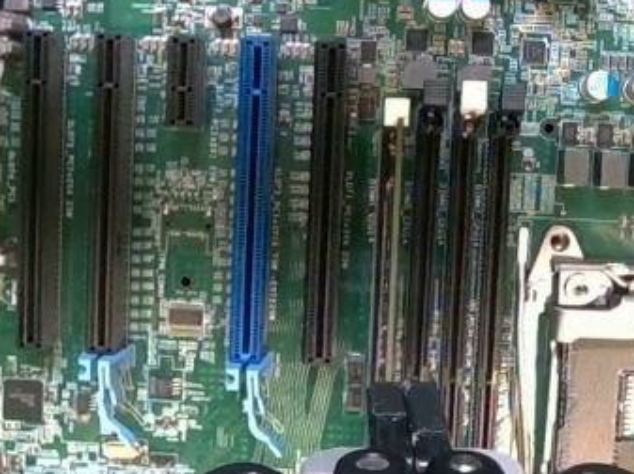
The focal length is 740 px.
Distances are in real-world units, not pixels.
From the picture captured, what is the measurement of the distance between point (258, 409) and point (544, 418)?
3.21 inches

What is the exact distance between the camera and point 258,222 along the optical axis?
205mm

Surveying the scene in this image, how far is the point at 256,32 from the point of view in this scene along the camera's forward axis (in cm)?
20.9

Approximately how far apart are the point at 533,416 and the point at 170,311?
0.356 feet

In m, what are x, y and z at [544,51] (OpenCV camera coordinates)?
(0.064, -0.052, 0.204)

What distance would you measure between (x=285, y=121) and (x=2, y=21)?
0.08 metres

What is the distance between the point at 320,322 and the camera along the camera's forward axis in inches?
8.23

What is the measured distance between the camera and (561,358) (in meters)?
0.21

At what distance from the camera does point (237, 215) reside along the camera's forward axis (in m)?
0.20

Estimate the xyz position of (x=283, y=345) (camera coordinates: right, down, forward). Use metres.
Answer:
(-0.010, 0.031, 0.218)

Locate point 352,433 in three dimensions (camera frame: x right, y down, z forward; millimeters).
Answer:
(11, 57, 219)

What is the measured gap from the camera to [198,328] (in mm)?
218

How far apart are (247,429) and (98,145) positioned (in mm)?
92

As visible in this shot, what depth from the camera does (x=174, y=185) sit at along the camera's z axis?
0.704 ft

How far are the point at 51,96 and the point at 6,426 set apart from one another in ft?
0.32

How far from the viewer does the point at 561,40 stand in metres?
0.20

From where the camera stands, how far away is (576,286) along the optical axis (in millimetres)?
207

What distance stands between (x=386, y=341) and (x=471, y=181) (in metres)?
0.05
